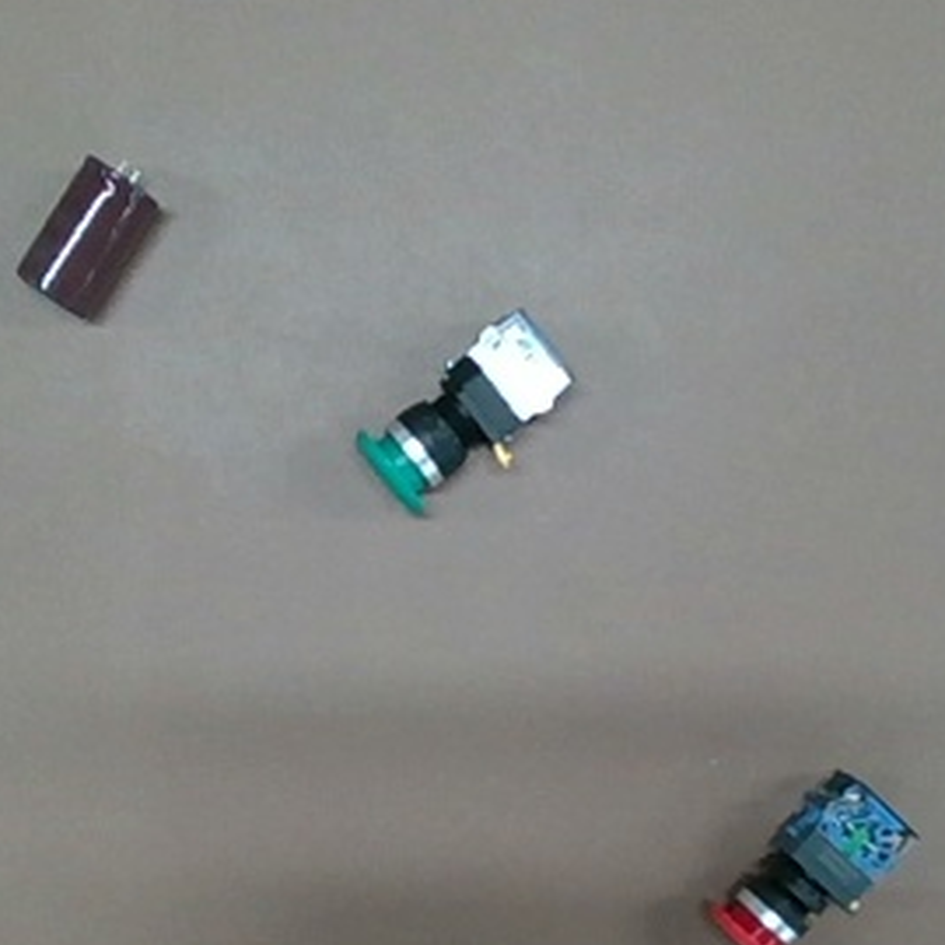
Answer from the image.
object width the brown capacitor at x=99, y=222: 3.2 cm
